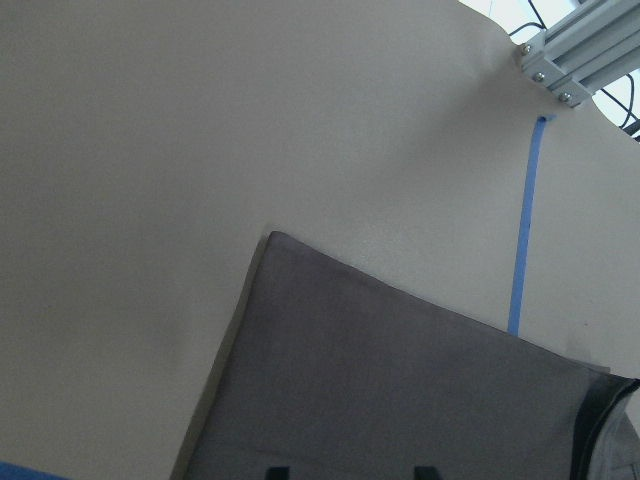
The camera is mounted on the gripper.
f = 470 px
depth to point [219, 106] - 26.3 cm
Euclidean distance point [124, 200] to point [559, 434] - 30.8 cm
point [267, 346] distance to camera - 23.7 cm
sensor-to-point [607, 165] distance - 42.2 cm
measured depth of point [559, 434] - 31.2 cm
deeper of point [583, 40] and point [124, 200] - point [583, 40]
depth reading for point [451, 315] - 29.7 cm
